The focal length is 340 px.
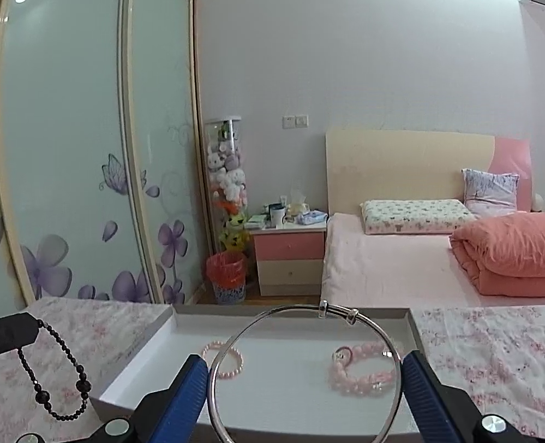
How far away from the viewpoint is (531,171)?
183.7 centimetres

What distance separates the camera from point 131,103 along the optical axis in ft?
4.919

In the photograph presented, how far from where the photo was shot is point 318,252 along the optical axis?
2.002 meters

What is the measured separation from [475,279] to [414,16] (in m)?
1.851

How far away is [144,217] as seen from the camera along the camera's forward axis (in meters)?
1.637

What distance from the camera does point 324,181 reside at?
2.260m

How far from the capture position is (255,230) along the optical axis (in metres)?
2.078

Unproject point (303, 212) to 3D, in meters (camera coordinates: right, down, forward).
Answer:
(0.196, -0.061, 2.173)

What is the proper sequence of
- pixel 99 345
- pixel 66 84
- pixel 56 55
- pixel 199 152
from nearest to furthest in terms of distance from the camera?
pixel 99 345
pixel 56 55
pixel 66 84
pixel 199 152

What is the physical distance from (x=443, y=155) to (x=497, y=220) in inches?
38.43

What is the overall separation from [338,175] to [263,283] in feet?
2.797

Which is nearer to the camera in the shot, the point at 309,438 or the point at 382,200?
the point at 309,438

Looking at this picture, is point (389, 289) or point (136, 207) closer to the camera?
point (389, 289)

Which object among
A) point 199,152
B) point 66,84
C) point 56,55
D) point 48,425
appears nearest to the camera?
point 48,425

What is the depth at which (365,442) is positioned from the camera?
200 mm

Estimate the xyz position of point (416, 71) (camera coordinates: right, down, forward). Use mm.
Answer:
(929, -1045, 1971)

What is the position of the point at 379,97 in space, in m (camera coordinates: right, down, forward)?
(0.685, -0.846, 2.067)

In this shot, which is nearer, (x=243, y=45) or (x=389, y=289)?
(x=389, y=289)

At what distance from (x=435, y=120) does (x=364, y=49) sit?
675mm

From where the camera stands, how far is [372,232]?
5.776 feet

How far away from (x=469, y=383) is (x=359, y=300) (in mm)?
844

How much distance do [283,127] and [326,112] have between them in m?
0.301

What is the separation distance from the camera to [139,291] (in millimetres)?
1594
